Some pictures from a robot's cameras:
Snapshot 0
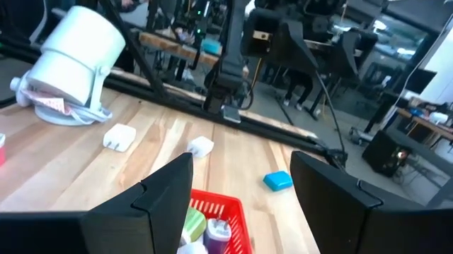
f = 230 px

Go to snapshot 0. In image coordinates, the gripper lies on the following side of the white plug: right.
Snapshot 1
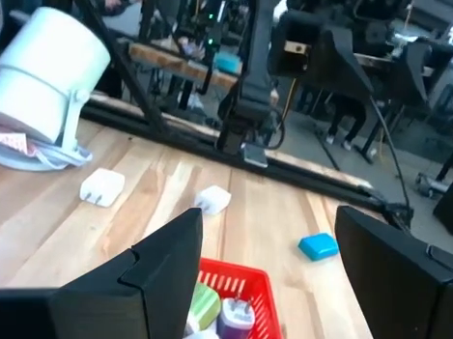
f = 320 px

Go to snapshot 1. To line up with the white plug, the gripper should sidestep left.
